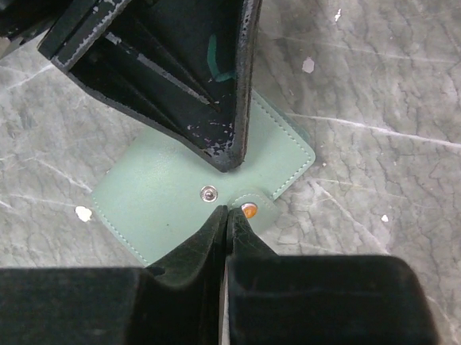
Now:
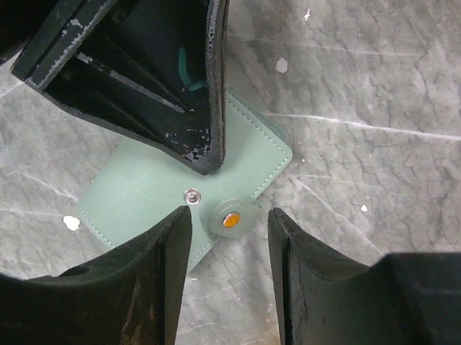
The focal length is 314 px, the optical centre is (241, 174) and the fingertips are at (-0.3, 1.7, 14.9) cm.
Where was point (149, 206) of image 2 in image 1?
[163, 200]
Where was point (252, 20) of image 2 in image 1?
[280, 17]
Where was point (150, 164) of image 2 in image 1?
[168, 158]
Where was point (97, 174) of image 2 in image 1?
[113, 165]
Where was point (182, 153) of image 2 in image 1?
[203, 147]
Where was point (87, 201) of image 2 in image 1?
[100, 192]
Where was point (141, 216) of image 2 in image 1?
[155, 210]
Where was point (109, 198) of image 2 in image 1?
[124, 190]
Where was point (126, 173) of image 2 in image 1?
[143, 166]
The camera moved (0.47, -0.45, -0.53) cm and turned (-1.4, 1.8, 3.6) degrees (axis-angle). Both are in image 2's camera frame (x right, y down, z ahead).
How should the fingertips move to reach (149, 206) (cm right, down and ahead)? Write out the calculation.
Same point in image 1: (163, 200)
Lens distortion: small
With the camera's turn undone = (163, 200) rotated by (1.4, -1.8, -3.6) degrees = (154, 198)
Disparity in y = 198 - 206 = -8 px, too small to triangulate
Depth by eye ≈ 16.5 cm
Right of the camera = (x - centre x) × depth / focal length = (149 - 241) × 16.5 / 314 = -4.8 cm
Down from the camera = (y - centre y) × depth / focal length = (206 - 174) × 16.5 / 314 = 1.7 cm
Offset = (right, down, depth) - fingertips = (-4.8, 1.7, 16.5) - (-0.3, 1.7, 14.9) = (-4.5, 0.0, 1.6) cm
Is that point where the fingertips would close? maybe
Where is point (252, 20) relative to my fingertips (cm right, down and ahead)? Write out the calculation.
Same point in image 1: (280, 17)
Lens distortion: small
With the camera's turn undone = (280, 17) rotated by (1.4, -1.8, -3.6) degrees = (260, 6)
Disparity in y = 6 - 20 = -14 px
Pixels from centre = 6 - 174 = -168 px
Depth = (focal length × move down - pixels from centre × move ahead) / disparity = (314 × (-0.45) - (-168) × (-0.53)) / (-14) = (-141.3 - 89.04) / (-14) = -230.34 / (-14) = 16.5 cm
Right of the camera ≈ 0.6 cm
Down from the camera ≈ -8.2 cm
Offset = (right, down, depth) - fingertips = (0.6, -8.2, 16.5) - (-0.3, 1.7, 14.9) = (0.9, -9.9, 1.6) cm
Is that point where the fingertips would close? no
